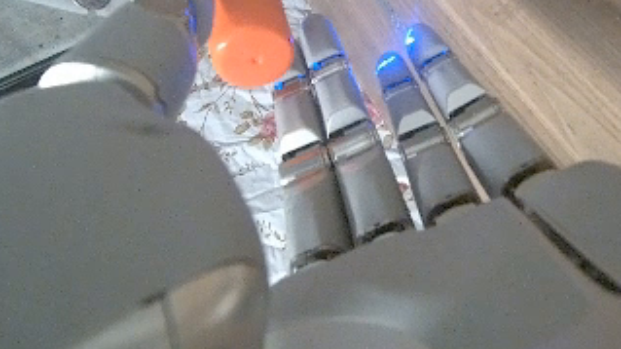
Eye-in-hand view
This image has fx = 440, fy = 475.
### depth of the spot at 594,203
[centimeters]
6.8 cm

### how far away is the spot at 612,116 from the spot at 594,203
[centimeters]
15.8 cm

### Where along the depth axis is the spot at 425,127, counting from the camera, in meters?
0.127 m

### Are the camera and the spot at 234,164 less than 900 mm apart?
Yes

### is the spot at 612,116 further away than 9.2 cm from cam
Yes

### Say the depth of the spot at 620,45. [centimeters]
16.5 cm

